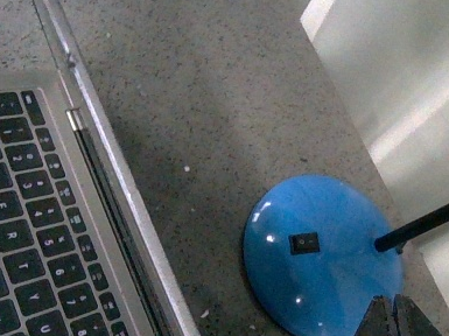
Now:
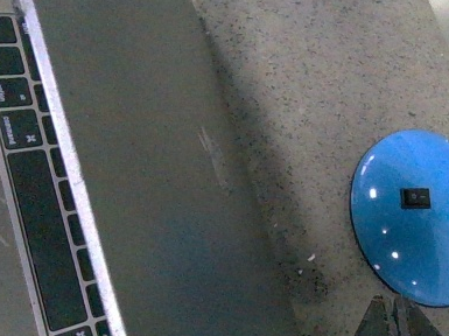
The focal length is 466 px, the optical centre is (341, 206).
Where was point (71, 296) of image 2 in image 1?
out of view
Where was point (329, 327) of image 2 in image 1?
out of view
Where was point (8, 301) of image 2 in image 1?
out of view
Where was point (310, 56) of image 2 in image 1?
[194, 114]
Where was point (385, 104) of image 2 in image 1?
[275, 153]
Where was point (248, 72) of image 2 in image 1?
[129, 137]
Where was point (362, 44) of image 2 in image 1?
[248, 98]
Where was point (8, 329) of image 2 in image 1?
out of view
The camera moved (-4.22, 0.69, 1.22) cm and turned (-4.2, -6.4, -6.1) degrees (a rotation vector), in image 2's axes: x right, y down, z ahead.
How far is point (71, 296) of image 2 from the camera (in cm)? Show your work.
Match in image 1: out of view, so can't triangulate
Depth ≈ 23.1 cm
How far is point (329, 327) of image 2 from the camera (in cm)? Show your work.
Match in image 1: out of view, so can't triangulate
Depth ≈ 30.1 cm
